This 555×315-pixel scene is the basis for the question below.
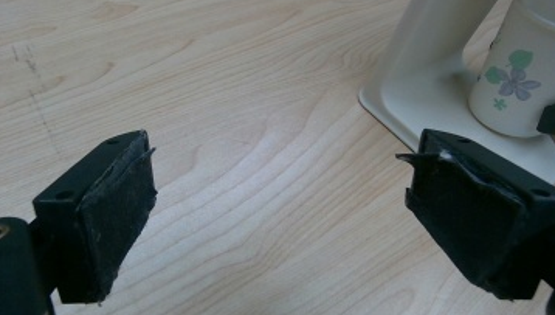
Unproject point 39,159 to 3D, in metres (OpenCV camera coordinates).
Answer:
(-0.133, 0.001, 0.180)

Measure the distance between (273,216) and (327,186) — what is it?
1.56 inches

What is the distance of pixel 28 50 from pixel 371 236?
0.854ft

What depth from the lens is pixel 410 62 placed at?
22.8 cm

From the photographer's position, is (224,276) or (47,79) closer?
(224,276)

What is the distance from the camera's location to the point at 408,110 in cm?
23.8

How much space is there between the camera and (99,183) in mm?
74

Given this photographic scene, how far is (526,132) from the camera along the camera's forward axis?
0.23 meters

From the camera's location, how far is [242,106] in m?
0.23

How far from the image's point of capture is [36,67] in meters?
0.22

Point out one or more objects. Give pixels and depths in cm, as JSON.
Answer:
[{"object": "flowered cup", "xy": [515, 72], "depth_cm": 20.5}]

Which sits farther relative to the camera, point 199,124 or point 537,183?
point 199,124

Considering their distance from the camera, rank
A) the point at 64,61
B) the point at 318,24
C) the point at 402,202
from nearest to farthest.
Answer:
the point at 402,202 < the point at 64,61 < the point at 318,24

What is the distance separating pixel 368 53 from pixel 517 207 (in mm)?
245

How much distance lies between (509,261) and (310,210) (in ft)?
0.40

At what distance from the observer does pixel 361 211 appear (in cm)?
19.7

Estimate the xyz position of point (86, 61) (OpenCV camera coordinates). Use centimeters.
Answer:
(-13.6, -6.8, 23.1)

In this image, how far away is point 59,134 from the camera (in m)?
0.19
